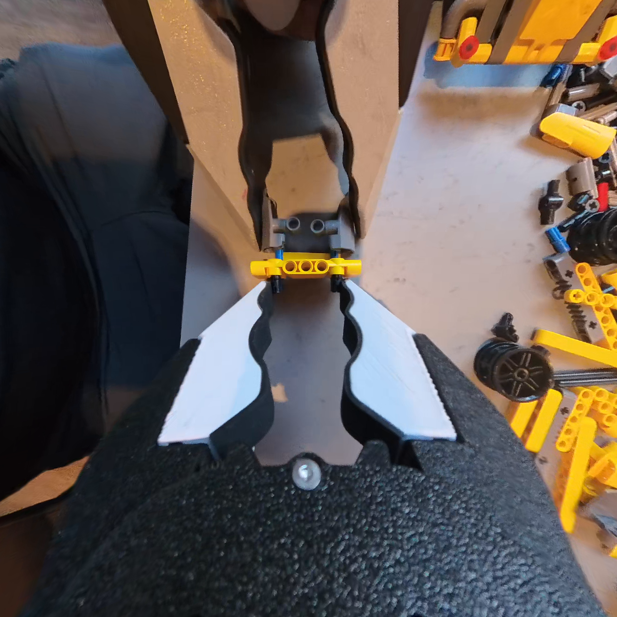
From where the picture was taken, the partly built yellow model located at column 534, row 33 is about 11.8 cm away.
Checking the spot at pixel column 139, row 281 against the spot at pixel column 544, row 144, the farther from the camera turns out to be the spot at pixel column 139, row 281.
From the viewpoint of this photo, the spot at pixel column 345, row 203 is 14.4 cm away.
The spot at pixel column 191, row 319 sits 16.9 cm from the camera.
Measured from the camera, the spot at pixel column 523, row 215 is 15.4 cm away.
The 3D distance between the spot at pixel column 191, row 319 and the partly built yellow model located at column 534, row 33 comes to 22.9 cm.
